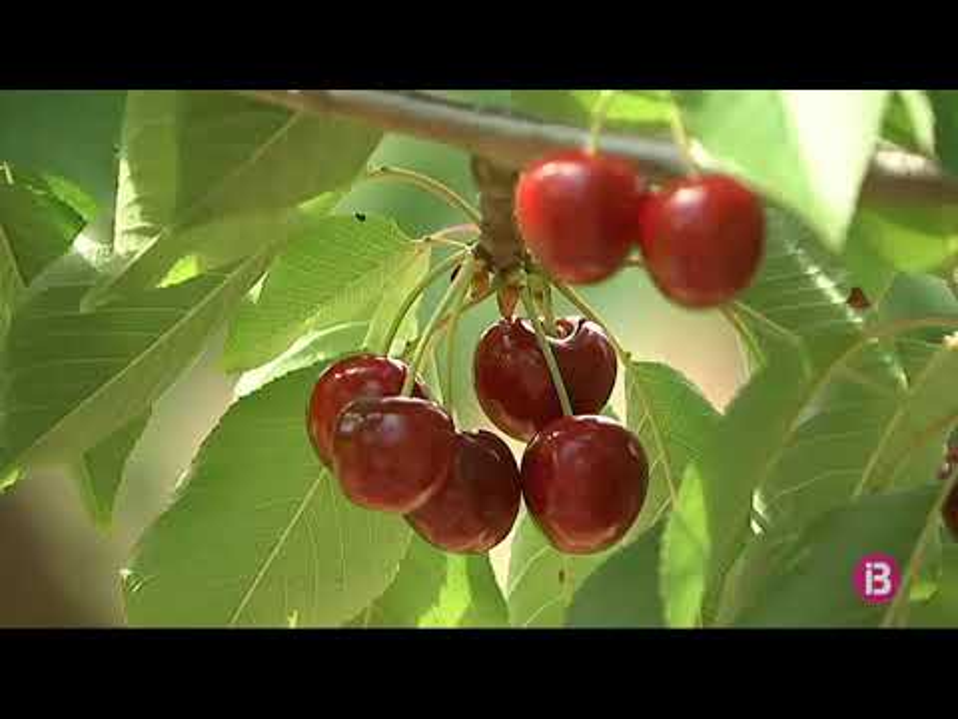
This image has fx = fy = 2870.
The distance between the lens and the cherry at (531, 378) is 19.1 inches.
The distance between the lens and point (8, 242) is 20.5 inches.
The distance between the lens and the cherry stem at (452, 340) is 19.1 inches.
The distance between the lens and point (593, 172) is 14.7 inches.
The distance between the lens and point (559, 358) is 19.2 inches.
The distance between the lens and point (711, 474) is 16.8 inches.
